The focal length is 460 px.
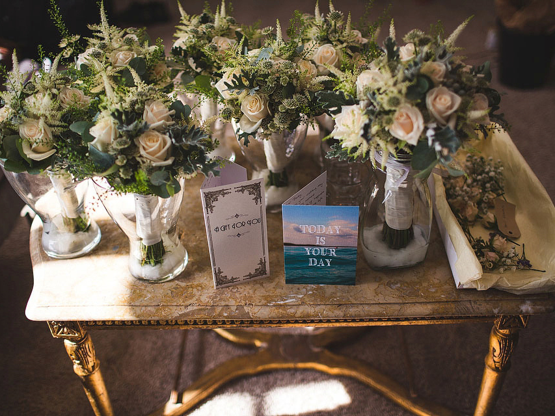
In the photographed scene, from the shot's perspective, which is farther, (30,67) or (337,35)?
(30,67)

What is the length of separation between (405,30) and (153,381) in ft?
12.2

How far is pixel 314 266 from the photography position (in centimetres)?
110

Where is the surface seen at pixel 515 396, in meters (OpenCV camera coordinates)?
(0.82, 0.65, 1.58)

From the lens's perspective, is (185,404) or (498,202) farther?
(185,404)

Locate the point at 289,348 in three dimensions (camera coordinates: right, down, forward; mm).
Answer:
(47, 533, 1735)

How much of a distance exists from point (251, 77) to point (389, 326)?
1253 millimetres

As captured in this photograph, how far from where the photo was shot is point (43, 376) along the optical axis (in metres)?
1.71

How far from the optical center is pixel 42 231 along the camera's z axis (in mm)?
1333

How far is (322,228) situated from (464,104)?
387 millimetres

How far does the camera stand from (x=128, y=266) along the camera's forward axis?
121 centimetres

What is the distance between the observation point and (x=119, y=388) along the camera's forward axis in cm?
166

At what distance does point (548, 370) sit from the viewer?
5.45 ft

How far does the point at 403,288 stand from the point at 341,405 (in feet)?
2.19

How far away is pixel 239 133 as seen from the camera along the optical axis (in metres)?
1.18

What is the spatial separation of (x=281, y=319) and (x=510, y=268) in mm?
564

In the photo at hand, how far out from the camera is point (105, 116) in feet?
2.98

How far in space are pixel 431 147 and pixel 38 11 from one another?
9.13ft

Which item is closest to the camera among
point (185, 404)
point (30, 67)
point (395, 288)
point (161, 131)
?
point (161, 131)

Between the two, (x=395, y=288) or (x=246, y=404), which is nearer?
(x=395, y=288)

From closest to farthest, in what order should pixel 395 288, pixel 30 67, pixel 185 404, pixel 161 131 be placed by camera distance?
pixel 161 131 < pixel 395 288 < pixel 185 404 < pixel 30 67

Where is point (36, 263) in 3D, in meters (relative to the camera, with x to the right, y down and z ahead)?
(-0.65, 0.15, 1.24)

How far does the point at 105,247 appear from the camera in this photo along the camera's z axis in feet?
4.22
